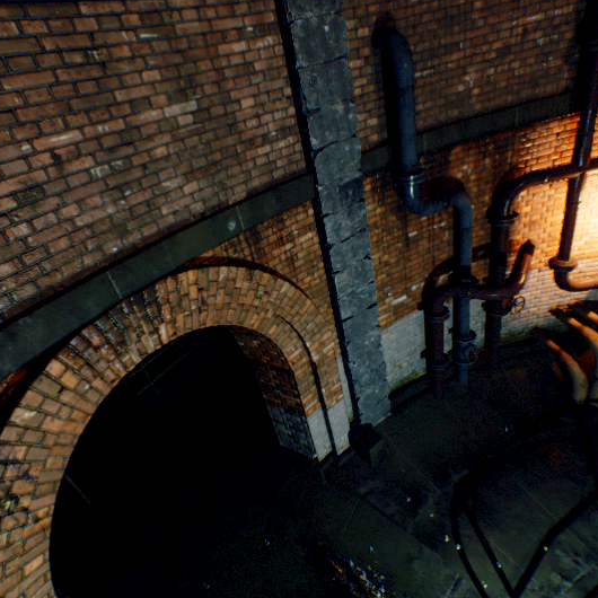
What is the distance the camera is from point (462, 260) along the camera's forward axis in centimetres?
555

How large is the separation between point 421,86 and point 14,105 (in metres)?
4.25

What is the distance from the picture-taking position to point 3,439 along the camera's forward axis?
88.9 inches

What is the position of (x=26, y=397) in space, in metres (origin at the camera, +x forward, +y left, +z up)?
(2.36, 1.81, -0.65)

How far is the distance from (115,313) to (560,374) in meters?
7.52

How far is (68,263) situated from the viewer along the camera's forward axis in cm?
262

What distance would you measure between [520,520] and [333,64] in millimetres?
6325

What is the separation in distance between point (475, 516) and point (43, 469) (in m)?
5.52

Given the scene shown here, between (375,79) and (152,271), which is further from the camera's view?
(375,79)

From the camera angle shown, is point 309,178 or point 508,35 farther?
point 508,35

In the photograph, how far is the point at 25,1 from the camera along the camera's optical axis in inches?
85.4

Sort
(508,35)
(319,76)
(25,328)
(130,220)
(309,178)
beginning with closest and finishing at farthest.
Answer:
1. (25,328)
2. (130,220)
3. (319,76)
4. (309,178)
5. (508,35)

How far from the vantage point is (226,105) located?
10.9 feet

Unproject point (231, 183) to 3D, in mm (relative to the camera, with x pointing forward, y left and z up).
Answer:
(3596, 682, 1169)

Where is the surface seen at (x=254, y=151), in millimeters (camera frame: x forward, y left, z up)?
(3667, 463, 1517)

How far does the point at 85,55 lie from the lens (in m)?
2.48

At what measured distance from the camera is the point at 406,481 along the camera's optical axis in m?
5.82

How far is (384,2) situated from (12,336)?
472 cm

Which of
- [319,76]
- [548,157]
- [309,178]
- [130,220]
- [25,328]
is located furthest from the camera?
[548,157]

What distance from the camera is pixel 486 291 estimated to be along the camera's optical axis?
5.09 metres

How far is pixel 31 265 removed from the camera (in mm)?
2417

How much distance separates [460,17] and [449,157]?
5.18ft

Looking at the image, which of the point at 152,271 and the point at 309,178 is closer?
the point at 152,271
